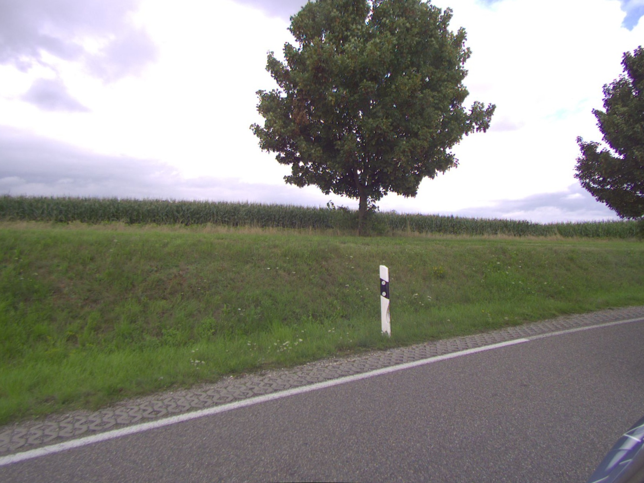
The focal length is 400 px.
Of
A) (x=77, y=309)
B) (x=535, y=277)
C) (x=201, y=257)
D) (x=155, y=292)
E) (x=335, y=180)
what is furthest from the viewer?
(x=335, y=180)

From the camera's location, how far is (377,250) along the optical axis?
32.3ft

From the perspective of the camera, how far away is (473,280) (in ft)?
32.0

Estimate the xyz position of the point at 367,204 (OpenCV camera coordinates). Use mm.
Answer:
(1951, -1524, 17217)

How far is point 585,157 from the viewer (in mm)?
24955

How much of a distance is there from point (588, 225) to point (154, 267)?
44248 mm

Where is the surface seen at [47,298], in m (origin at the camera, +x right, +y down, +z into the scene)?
(-3.98, 0.80, 5.73)

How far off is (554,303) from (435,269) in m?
2.57

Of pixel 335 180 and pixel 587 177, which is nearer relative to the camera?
pixel 335 180

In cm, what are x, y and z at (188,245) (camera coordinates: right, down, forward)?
(-264, 8, 787)

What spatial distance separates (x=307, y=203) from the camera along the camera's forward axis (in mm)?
28936

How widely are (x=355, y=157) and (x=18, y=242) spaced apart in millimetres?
11166

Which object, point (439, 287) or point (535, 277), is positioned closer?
point (439, 287)

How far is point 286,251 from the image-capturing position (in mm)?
8681

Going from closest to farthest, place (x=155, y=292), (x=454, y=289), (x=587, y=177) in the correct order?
1. (x=155, y=292)
2. (x=454, y=289)
3. (x=587, y=177)

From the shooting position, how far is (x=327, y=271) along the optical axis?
855 centimetres

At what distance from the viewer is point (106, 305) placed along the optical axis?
6000 mm

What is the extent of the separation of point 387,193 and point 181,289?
11.7 meters

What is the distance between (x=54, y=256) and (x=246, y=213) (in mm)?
19810

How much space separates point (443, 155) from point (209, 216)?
15078mm

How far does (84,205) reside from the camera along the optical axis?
22.5 metres

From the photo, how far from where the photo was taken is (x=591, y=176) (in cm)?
2549
